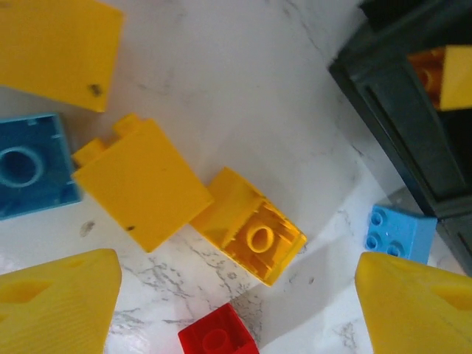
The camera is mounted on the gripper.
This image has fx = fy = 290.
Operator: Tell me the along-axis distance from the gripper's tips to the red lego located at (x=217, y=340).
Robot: 1.4cm.
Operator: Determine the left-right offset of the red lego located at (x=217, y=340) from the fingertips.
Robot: Left 1.0cm.
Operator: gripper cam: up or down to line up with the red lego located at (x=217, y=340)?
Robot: Down.
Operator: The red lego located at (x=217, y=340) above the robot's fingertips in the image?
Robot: No.
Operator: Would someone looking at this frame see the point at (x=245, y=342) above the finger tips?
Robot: No.
